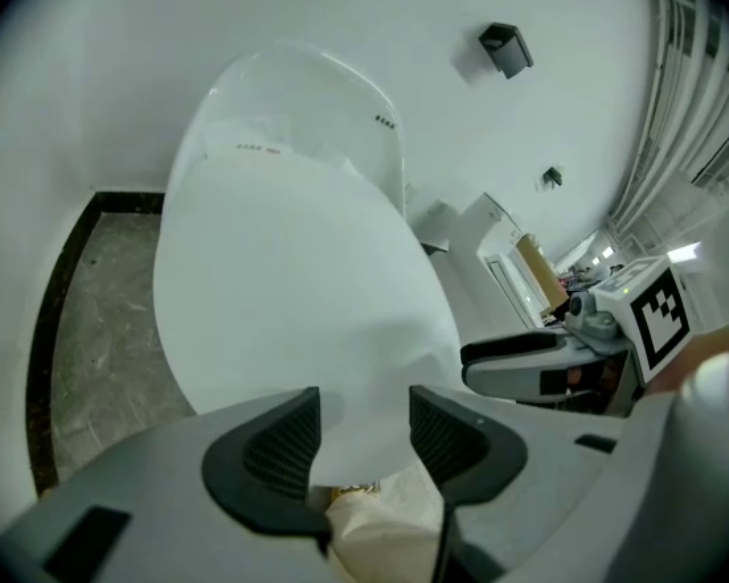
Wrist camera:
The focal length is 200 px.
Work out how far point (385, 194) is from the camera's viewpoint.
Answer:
42.7 centimetres.
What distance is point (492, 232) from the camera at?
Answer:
82.6 centimetres.
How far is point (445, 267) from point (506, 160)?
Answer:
71.6 centimetres.
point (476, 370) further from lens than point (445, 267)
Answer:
No.
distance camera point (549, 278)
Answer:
160.4 centimetres.
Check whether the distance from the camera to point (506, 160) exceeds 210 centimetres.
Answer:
No.
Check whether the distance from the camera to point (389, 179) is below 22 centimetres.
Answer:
No.
